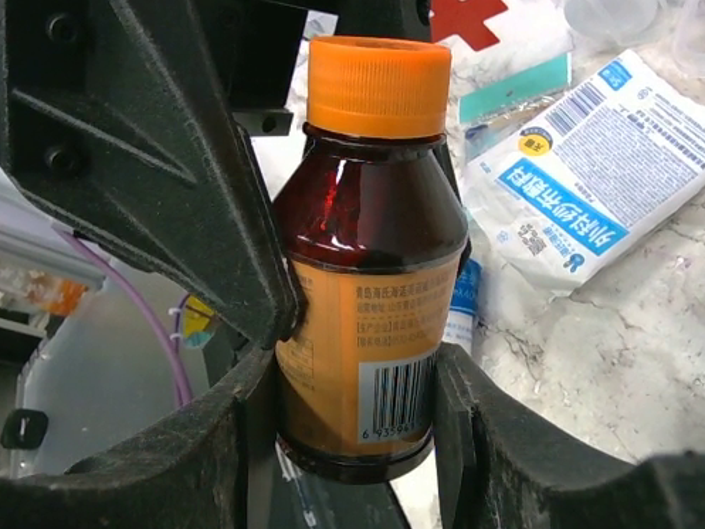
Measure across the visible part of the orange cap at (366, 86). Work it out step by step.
Real span: about 2.6 cm
Endpoints: (308, 83), (447, 92)
Span in the image = sqrt((447 - 308)^2 + (92 - 83)^2) = 139 px
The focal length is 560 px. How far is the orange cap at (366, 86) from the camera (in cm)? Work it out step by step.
Depth = focal length * real span / span in the image = 560 * 2.6 / 139 = 10.5 cm
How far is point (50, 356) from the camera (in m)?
0.838
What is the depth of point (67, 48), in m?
0.117
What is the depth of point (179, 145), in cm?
10.8
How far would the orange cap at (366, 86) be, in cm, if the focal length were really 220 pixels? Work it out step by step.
Depth = focal length * real span / span in the image = 220 * 2.6 / 139 = 4.1 cm
